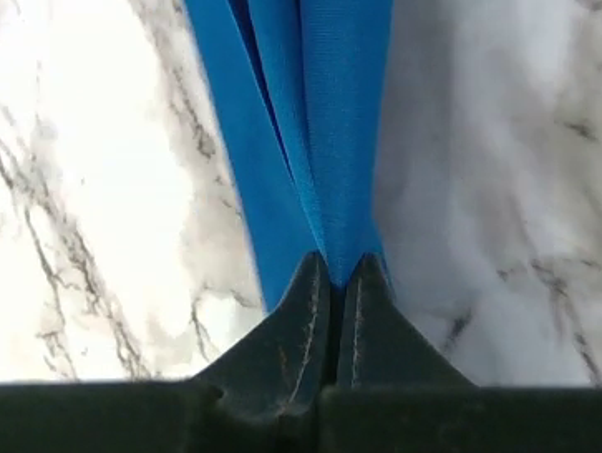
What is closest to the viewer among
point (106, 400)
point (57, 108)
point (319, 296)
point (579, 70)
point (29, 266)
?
point (106, 400)

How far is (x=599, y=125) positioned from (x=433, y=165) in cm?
4.5

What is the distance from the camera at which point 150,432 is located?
3.5cm

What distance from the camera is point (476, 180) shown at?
0.560 ft

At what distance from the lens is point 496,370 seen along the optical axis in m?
0.179

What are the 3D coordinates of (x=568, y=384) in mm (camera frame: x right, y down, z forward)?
(74, 44, 176)

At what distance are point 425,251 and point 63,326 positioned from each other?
0.520 ft

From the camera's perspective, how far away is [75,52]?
0.778 ft

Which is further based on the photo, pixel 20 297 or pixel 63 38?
pixel 20 297

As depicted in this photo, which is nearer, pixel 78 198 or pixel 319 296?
pixel 319 296

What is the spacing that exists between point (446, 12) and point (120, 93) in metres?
0.120

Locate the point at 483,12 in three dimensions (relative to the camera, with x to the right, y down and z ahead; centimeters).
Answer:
(4.7, -5.5, 16.0)

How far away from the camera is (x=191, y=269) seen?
23.0 cm

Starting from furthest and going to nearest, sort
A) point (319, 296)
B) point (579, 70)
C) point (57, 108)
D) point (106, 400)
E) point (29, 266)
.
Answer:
point (29, 266) > point (57, 108) > point (579, 70) > point (319, 296) > point (106, 400)

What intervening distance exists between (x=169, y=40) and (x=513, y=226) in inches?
4.91

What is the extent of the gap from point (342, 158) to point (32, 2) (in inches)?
6.54

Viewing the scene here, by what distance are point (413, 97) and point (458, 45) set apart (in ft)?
0.061

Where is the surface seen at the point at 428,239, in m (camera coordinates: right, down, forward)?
(0.036, 0.004, 0.182)

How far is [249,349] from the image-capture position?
9.3 cm

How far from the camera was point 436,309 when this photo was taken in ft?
0.606

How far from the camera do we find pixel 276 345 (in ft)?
0.307

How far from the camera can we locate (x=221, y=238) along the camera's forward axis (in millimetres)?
220

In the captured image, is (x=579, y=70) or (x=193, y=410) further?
(x=579, y=70)
